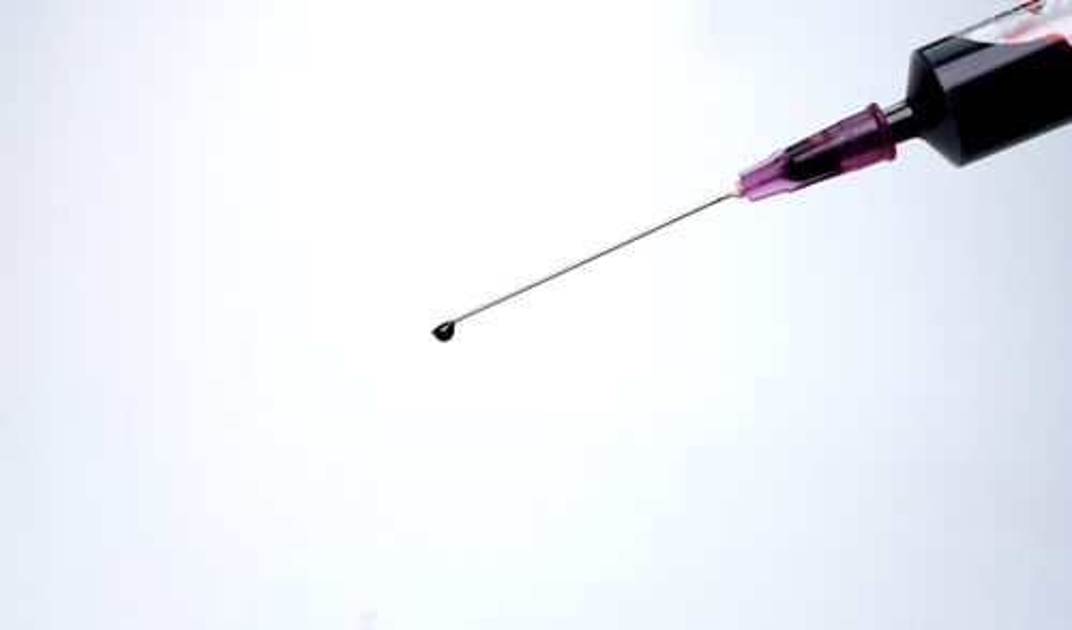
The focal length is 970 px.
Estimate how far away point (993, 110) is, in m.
0.095
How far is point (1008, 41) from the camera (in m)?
0.096
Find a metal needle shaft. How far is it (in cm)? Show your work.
Pixel: (449, 324)
Edges: (434, 333), (738, 191)
Span in the image = sqrt((738 - 434)**2 + (333 - 191)**2) = 336 px
True span ~ 3.8 cm
Distance = focal length * true span / span in the image = 970 * 3.8 / 336 = 11.0 cm
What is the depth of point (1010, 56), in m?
0.095
